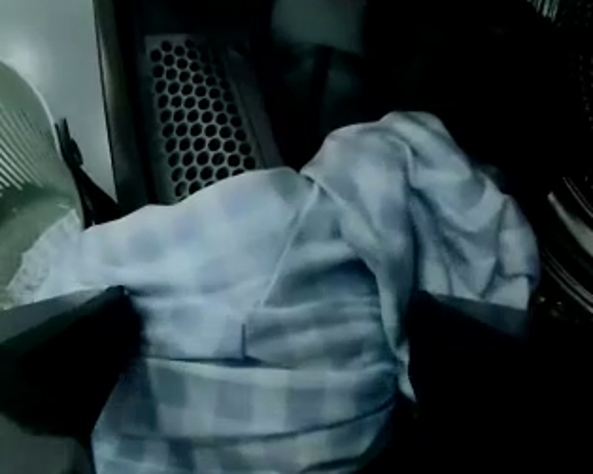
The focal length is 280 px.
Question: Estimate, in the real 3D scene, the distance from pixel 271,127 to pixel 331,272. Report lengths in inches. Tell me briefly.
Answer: Just about 2.9 inches.

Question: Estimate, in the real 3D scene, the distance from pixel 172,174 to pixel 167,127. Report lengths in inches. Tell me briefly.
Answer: Just about 0.9 inches.

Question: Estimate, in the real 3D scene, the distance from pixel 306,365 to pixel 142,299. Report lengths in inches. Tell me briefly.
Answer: Just about 2.1 inches.

